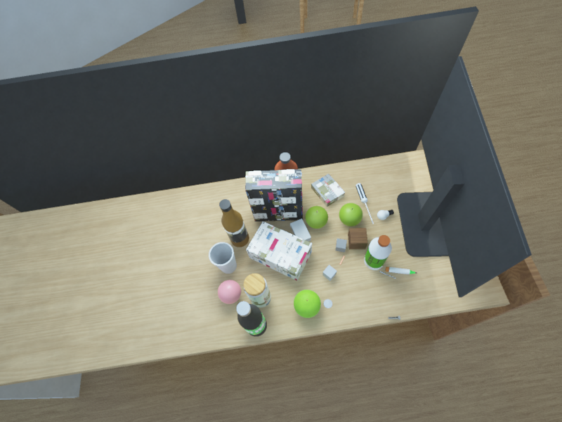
Assess if the bottle @ (251,318) is at a larger distance from the camera than the cube @ (357,238).
no

What's the range from the camera to point (322,183)?
I'd say 115.2 cm.

How far back from the lens is the cup @ (222,257)?
Depth: 105.4 cm.

I want to know how far the cube @ (357,238) is from the bottle @ (251,318).
Roughly 40.0 cm.

How much distance lies between point (320,177) and the cup @ (222,257), point to point?
It's about 42.7 cm.

Find out if point (353,235) is farther than 40 cm from the camera
yes

How far from the camera would you say point (416,302) is?
98.5 cm, roughly.

Guess how far point (320,177) is from the lens.
That's 119.5 cm.

